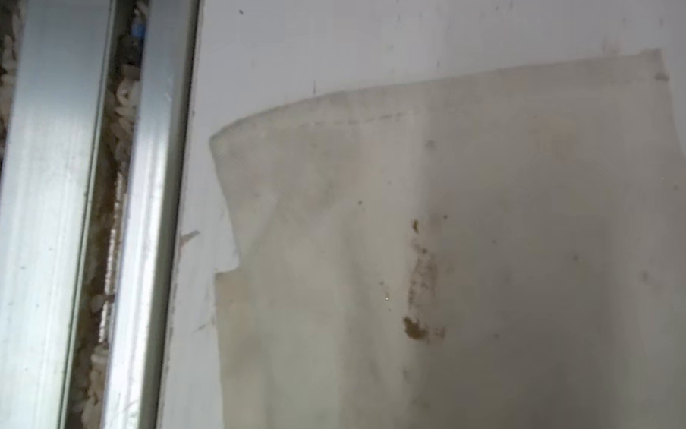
Prompt: Tell me if the surface at <89, 216> is beyond 5.7 cm from the camera. (Y/N)
Response: Y.

Prompt: Give me the depth of the surface at <230, 379>. In centimetres, please. A rough figure will do.
Response: 12 cm.

Prompt: what is distance of the surface at <640, 417> to the camera
In centimetres, please. A rough figure will do.
Response: 13 cm.

Prompt: What's the camera depth reading for the surface at <440, 337>, in centimetres? A rough figure will do.
Response: 13 cm.

Prompt: how far is it the surface at <102, 272> to the surface at <143, 342>
In centimetres, please. A rough figure will do.
Response: 2 cm.

Prompt: is the surface at <143, 342> closer than 6 cm to the camera
(Y/N)
Response: N.

